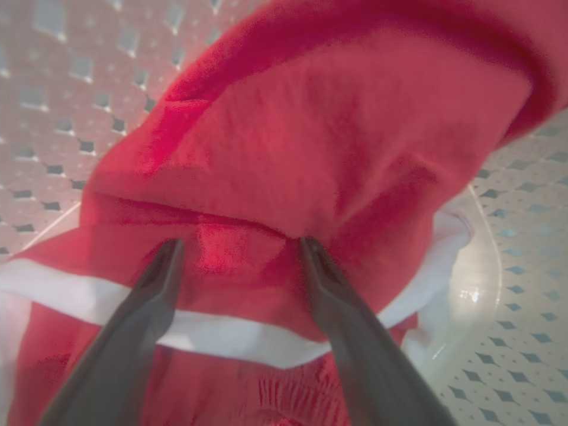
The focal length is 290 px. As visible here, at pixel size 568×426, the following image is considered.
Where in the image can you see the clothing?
(319, 136)

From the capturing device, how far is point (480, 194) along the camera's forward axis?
155 millimetres

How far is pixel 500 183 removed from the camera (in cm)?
14.4

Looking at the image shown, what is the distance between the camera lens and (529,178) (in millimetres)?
134

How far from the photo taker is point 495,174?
0.475 feet
